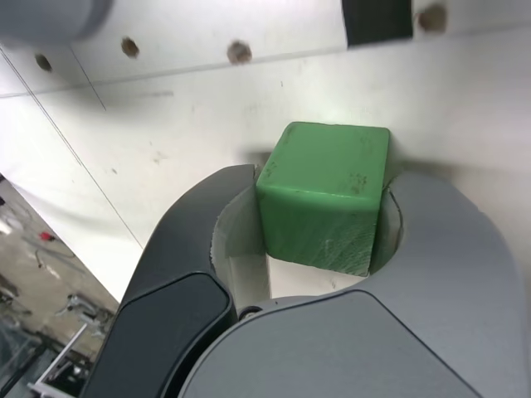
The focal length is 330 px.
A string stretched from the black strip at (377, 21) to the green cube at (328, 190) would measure 5.5 centimeters.
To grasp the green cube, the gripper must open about 3.9 centimeters.
